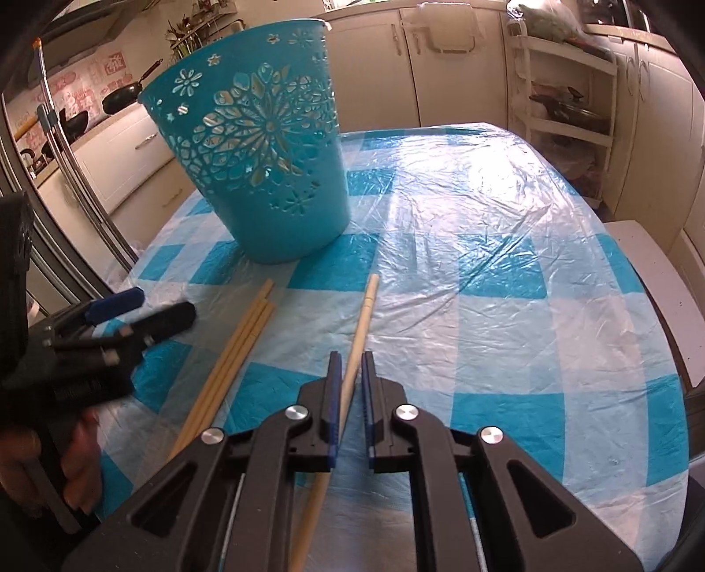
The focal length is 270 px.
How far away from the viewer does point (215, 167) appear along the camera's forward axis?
0.426 feet

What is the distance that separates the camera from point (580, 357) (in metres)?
0.099

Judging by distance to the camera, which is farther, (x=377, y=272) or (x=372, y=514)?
(x=377, y=272)

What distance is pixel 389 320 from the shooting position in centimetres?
14.6

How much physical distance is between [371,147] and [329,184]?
0.588 ft

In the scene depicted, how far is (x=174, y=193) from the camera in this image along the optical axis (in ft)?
3.450

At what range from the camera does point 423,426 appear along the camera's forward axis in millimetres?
71

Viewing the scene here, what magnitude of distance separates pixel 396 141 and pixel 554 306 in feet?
0.928

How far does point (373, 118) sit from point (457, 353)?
1131 mm

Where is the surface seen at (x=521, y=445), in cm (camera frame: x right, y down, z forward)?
(7.2, 6.5, 8.6)

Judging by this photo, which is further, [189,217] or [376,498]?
[189,217]

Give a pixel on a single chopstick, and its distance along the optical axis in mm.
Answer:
(357, 334), 142 mm

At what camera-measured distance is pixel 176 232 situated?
28.9 centimetres

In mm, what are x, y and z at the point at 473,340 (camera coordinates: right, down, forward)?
(60, 23, 126)

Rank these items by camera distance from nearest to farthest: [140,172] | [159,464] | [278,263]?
[159,464], [278,263], [140,172]

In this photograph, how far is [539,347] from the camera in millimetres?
112

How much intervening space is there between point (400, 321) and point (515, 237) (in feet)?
0.348

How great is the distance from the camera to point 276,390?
13.3 cm
